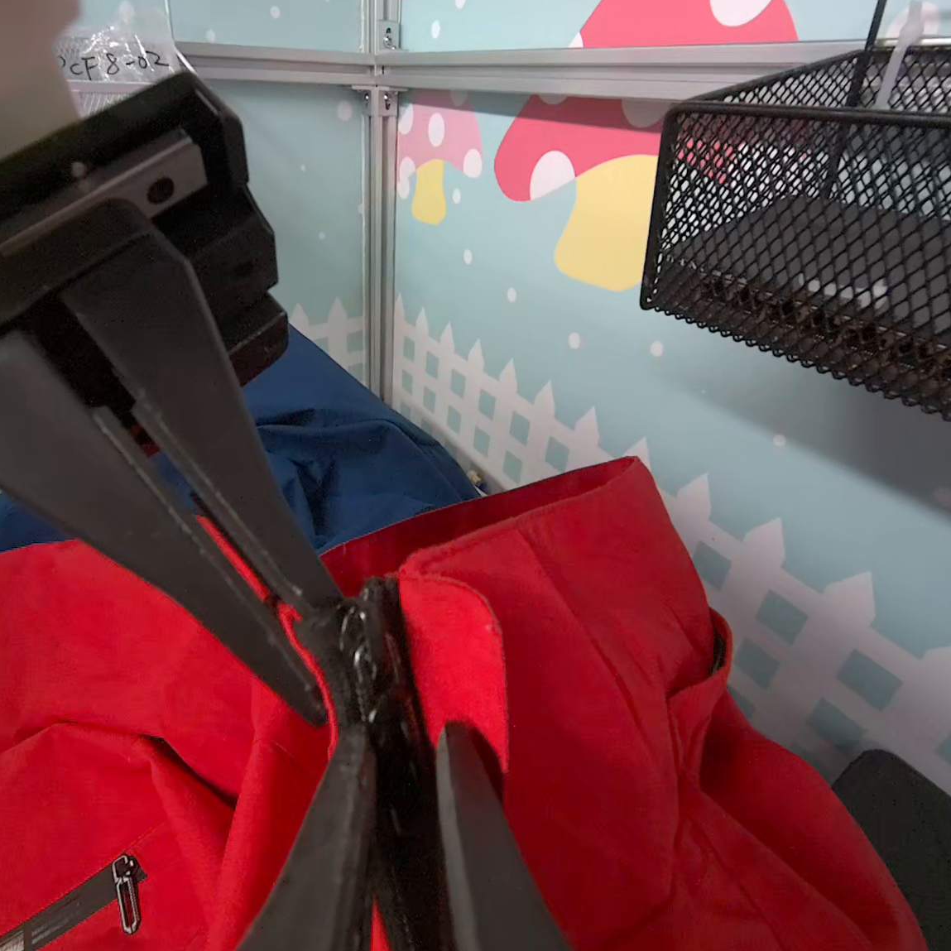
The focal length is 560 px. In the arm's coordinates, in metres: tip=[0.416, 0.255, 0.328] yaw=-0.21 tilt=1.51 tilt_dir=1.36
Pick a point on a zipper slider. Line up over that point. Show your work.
Zipper slider: at (127, 870)
Spot straight below the gripper: (413, 770)
Error right in the image: about -0.143 m
Error up in the image: about 0.100 m, ignoring height (the point only appears below the landing spot because of the viewpoint)
Image right, in the arm's axes = (cos(yaw), sin(yaw)) = (cos(-0.21), sin(-0.21)) = (0.978, -0.208)
Image up, in the arm's axes = (-sin(yaw), cos(yaw)) = (0.208, 0.978)
Move = error right * image right + error up * image up = -0.143 * (0.978, -0.208) + 0.100 * (0.208, 0.978) = (-0.119, 0.128) m
New position = tip + move = (0.416, 0.255) + (-0.119, 0.128) = (0.297, 0.383) m
Length of the move = sqrt((-0.119)^2 + 0.128^2) = 0.175 m
Lined up before moving (within 0.02 m)? 0.175 >= 0.02, so no
